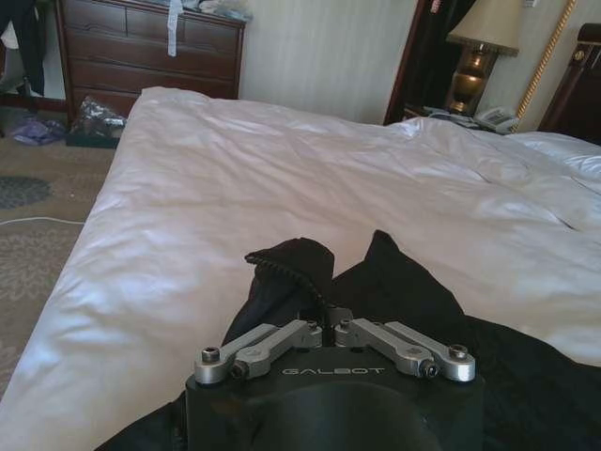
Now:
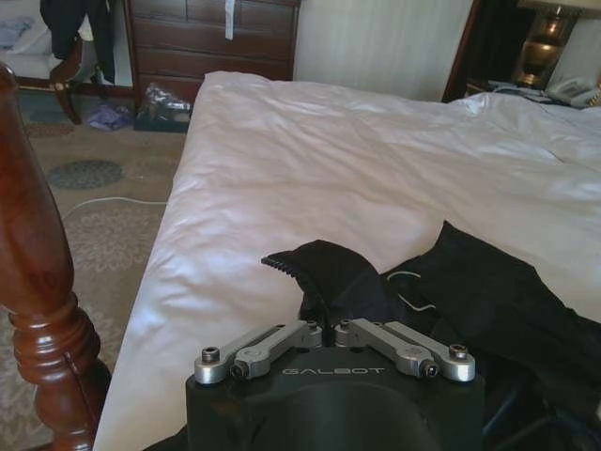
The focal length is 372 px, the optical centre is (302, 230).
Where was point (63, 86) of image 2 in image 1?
out of view
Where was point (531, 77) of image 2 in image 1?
[461, 105]
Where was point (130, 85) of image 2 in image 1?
[62, 98]
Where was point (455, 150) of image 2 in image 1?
[391, 170]
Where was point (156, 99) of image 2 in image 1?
[92, 113]
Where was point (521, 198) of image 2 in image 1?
[451, 217]
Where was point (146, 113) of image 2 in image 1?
[80, 128]
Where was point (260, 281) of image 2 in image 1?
[180, 307]
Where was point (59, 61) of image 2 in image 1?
out of view
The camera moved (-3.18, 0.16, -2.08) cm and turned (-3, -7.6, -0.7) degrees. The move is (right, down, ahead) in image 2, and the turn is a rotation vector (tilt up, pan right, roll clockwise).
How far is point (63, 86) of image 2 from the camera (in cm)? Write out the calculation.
Same point in image 1: out of view, so can't triangulate
Depth ~ 236.3 cm
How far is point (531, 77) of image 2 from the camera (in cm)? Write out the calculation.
Same point in image 1: (461, 105)
Lens distortion: small
Without the rotation = (461, 105) rotated by (3, 7.6, 0.7) degrees = (529, 76)
Disparity in x = 529 - 531 = -2 px, too small to triangulate
Depth ~ 227.5 cm
